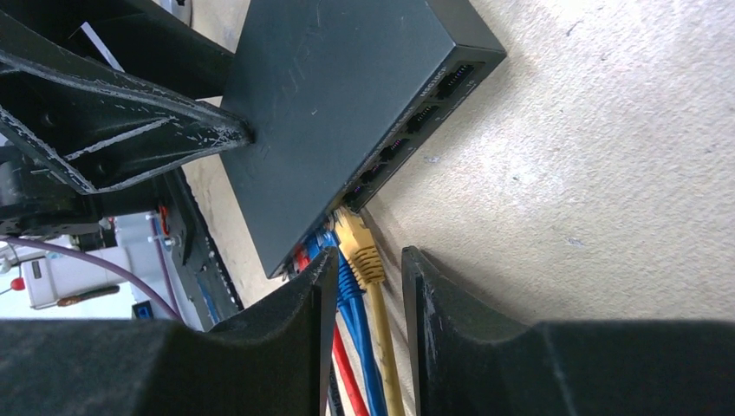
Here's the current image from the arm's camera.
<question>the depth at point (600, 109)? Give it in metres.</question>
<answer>0.093 m.</answer>
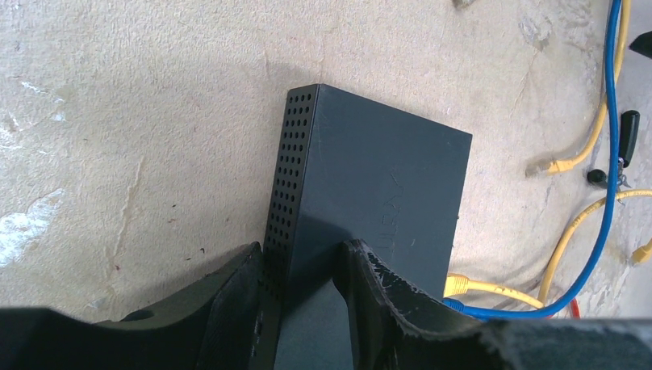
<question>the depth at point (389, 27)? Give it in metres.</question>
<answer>0.177 m.</answer>
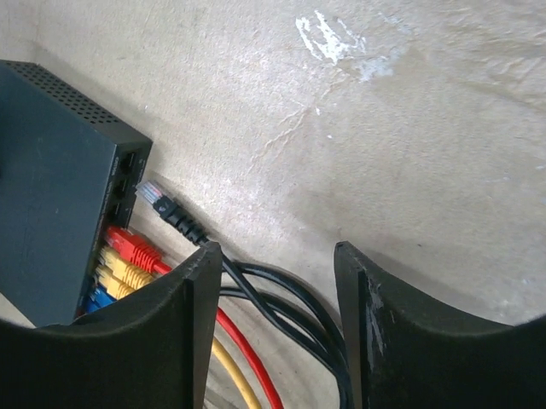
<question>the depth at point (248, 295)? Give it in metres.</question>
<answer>0.185 m.</answer>
